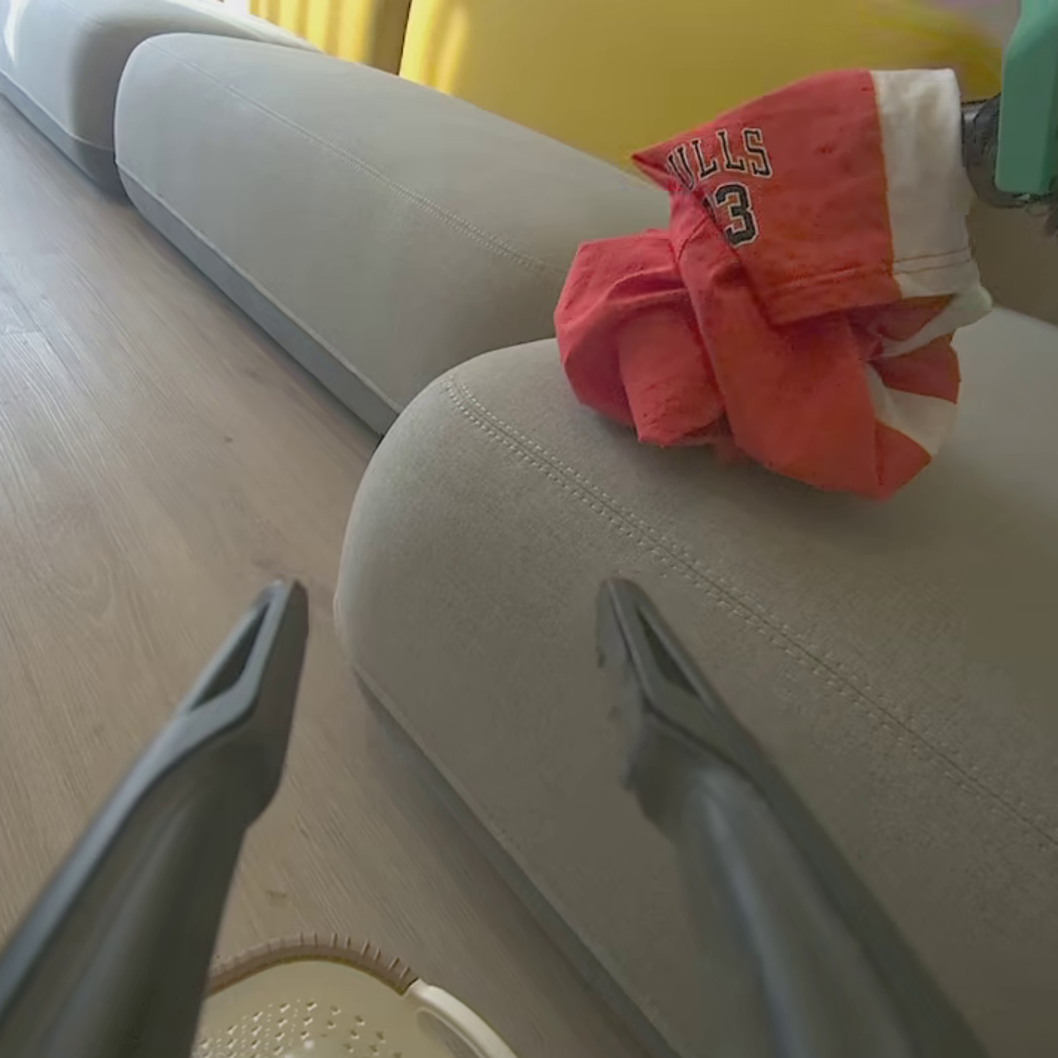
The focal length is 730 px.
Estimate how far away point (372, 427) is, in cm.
105.7
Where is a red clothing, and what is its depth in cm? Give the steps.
Pixel: (788, 300)
Endpoints: (735, 447), (832, 72)
Apparent size = √((832 - 735)² + (447 - 72)²) = 387 px
Real size ≈ 17.7 cm
Distance from the camera = focal length · real size / apparent size = 730 · 17.7 / 387 = 33.4 cm
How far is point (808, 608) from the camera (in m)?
0.33
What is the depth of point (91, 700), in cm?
60.2
